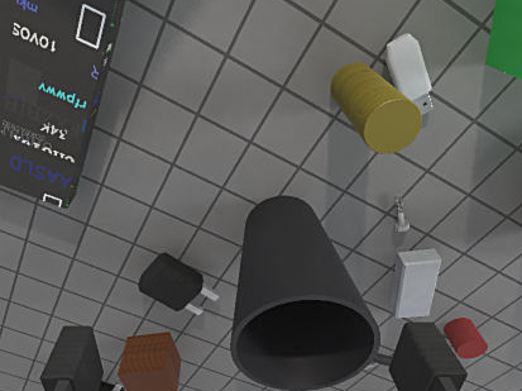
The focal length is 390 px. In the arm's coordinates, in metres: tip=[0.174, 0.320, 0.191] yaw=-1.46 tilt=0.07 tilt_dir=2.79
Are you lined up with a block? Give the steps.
Block: pixel (415, 282)
Spot straight below the gripper: (238, 166)
Error right in the picture ≈ 0.135 m
Error up in the picture ≈ -0.087 m
Picture right, in the arm's axes = (cos(yaw), sin(yaw)) = (cos(-1.46), sin(-1.46)) = (0.111, -0.994)
Picture up, in the arm's axes = (-sin(yaw), cos(yaw)) = (0.994, 0.111)
Move = error right × picture right + error up × picture up = 0.135 × (0.111, -0.994) + (-0.087) × (0.994, 0.111) = (-0.071, -0.144) m
New position = tip + move = (0.174, 0.320) + (-0.071, -0.144) = (0.103, 0.176) m
Distance to move = √((-0.071)² + (-0.144)²) = 0.161 m
Lined up (within 0.02 m)? 0.161 ≥ 0.02, so no
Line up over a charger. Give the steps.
Charger: pixel (175, 284)
Spot straight below the gripper: (238, 166)
Error right in the picture ≈ -0.046 m
Error up in the picture ≈ -0.086 m
Picture right, in the arm's axes = (cos(yaw), sin(yaw)) = (cos(-1.46), sin(-1.46)) = (0.111, -0.994)
Picture up, in the arm's axes = (-sin(yaw), cos(yaw)) = (0.994, 0.111)
Move = error right × picture right + error up × picture up = -0.046 × (0.111, -0.994) + (-0.086) × (0.994, 0.111) = (-0.091, 0.036) m
New position = tip + move = (0.174, 0.320) + (-0.091, 0.036) = (0.083, 0.356) m
Distance to move = √((-0.091)² + 0.036²) = 0.098 m
Lined up before the move (within 0.02 m)? 0.098 ≥ 0.02, so no
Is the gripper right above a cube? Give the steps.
Cube: pixel (151, 367)
Spot straight below the gripper: (238, 166)
Error right in the picture ≈ -0.071 m
Error up in the picture ≈ -0.168 m
Picture right, in the arm's axes = (cos(yaw), sin(yaw)) = (cos(-1.46), sin(-1.46)) = (0.111, -0.994)
Picture up, in the arm's axes = (-sin(yaw), cos(yaw)) = (0.994, 0.111)
Move = error right × picture right + error up × picture up = -0.071 × (0.111, -0.994) + (-0.168) × (0.994, 0.111) = (-0.175, 0.052) m
New position = tip + move = (0.174, 0.320) + (-0.175, 0.052) = (-0.001, 0.372) m
Distance to move = √((-0.175)² + 0.052²) = 0.183 m
Lined up (within 0.02 m)? 0.183 ≥ 0.02, so no
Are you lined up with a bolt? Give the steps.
Bolt: pixel (401, 220)
Spot straight below the gripper: (238, 166)
Error right in the picture ≈ 0.115 m
Error up in the picture ≈ -0.038 m
Picture right, in the arm's axes = (cos(yaw), sin(yaw)) = (cos(-1.46), sin(-1.46)) = (0.111, -0.994)
Picture up, in the arm's axes = (-sin(yaw), cos(yaw)) = (0.994, 0.111)
Move = error right × picture right + error up × picture up = 0.115 × (0.111, -0.994) + (-0.038) × (0.994, 0.111) = (-0.025, -0.119) m
New position = tip + move = (0.174, 0.320) + (-0.025, -0.119) = (0.149, 0.201) m
Distance to move = √((-0.025)² + (-0.119)²) = 0.122 m
Lined up (within 0.02 m)? 0.122 ≥ 0.02, so no
